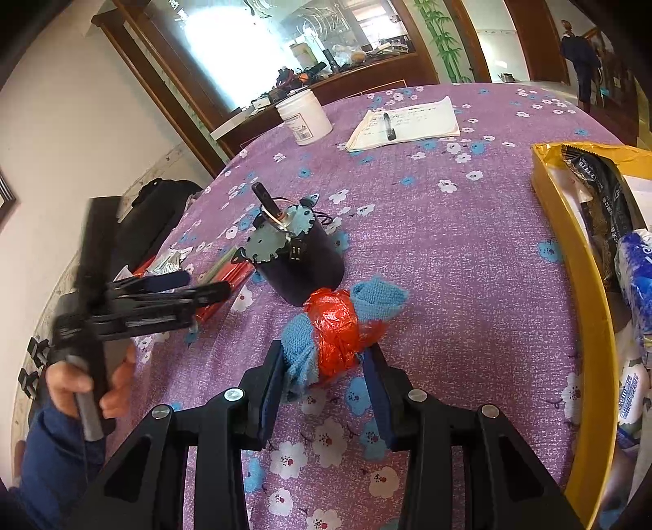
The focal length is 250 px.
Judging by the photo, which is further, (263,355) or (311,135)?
(311,135)

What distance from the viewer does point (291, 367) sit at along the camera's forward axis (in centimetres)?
10.2

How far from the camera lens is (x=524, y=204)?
146 mm

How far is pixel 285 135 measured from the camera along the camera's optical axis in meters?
0.558

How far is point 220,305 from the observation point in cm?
24.1

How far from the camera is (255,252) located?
16.7 centimetres

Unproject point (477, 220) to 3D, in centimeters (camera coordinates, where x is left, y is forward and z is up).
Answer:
(-12.0, 16.2, 4.7)

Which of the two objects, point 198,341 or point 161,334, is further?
point 161,334

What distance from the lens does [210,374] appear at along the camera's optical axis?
0.619 ft

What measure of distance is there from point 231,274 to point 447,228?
208 millimetres

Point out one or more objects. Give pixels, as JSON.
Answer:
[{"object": "pack", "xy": [222, 277]}, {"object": "yellow tray", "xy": [583, 293]}]

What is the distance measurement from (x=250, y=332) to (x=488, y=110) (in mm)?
467

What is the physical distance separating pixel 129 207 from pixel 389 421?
5.801ft

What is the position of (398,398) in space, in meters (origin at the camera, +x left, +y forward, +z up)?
(-0.025, 0.073, -0.038)

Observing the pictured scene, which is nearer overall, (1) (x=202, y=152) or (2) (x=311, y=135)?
(2) (x=311, y=135)

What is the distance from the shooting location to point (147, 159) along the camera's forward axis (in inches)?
49.84

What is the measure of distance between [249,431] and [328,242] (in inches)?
5.46

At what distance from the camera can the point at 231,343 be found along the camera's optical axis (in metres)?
0.199
